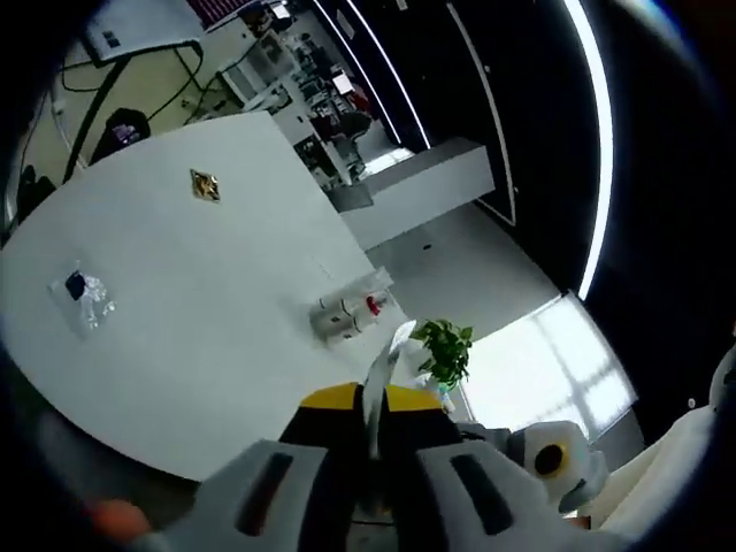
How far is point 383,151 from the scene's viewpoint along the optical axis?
5311mm

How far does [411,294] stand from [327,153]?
82.76 inches

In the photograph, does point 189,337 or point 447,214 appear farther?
point 447,214

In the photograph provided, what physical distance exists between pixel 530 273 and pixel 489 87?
238.5 cm

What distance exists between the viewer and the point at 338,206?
225.0 cm

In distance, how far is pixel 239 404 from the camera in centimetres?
22.8

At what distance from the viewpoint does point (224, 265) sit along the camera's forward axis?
1.040 feet

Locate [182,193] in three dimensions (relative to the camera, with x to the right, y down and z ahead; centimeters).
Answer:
(-28.4, -12.3, 26.5)

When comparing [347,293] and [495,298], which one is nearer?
[347,293]

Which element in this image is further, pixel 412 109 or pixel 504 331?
pixel 412 109

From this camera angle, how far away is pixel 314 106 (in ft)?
8.372

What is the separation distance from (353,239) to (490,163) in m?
2.893

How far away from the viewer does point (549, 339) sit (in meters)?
2.132

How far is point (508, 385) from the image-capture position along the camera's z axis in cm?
206.9

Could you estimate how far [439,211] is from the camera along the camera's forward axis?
315.9cm

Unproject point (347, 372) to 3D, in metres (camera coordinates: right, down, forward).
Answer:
(-0.057, 0.224, 0.537)

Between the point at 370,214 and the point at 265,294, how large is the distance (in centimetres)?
282.4

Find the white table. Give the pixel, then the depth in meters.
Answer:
[196, 286], 0.246 meters
